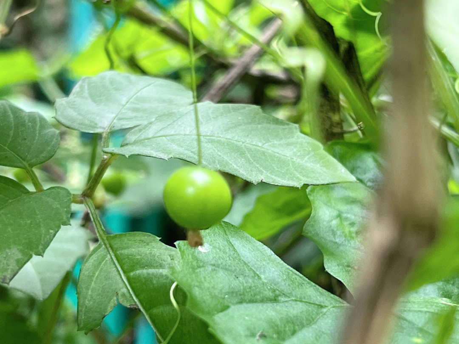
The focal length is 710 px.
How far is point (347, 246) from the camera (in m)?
0.144
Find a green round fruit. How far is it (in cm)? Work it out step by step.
Pixel: (196, 197)
Endpoints: (163, 191), (230, 202)
Span in the image = √((230 - 163)² + (202 - 191)²) = 68 px
Actual span ≈ 1.2 cm
Distance = focal length · actual span / span in the image = 710 · 1.2 / 68 = 12.5 cm
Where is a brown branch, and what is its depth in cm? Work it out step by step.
Pixel: (241, 64)
Endpoints: (209, 100), (281, 21)
Span in the image = √((281 - 209)² + (100 - 21)²) = 107 px
Actual span ≈ 3.2 cm
Distance = focal length · actual span / span in the image = 710 · 3.2 / 107 = 21.2 cm
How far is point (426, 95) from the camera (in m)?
0.080
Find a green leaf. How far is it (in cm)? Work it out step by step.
Pixel: (237, 145)
Endpoints: (131, 131), (353, 177)
Span in the image = √((353 - 131)² + (177 - 131)²) = 227 px
Actual span ≈ 4.6 cm
Distance = focal length · actual span / span in the image = 710 · 4.6 / 227 = 14.4 cm
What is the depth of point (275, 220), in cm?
17.8
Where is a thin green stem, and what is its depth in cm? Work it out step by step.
Pixel: (343, 82)
Endpoints: (305, 16), (378, 138)
Span in the image = √((378 - 305)² + (138 - 16)²) = 142 px
Actual span ≈ 3.0 cm
Distance = focal length · actual span / span in the image = 710 · 3.0 / 142 = 15.0 cm
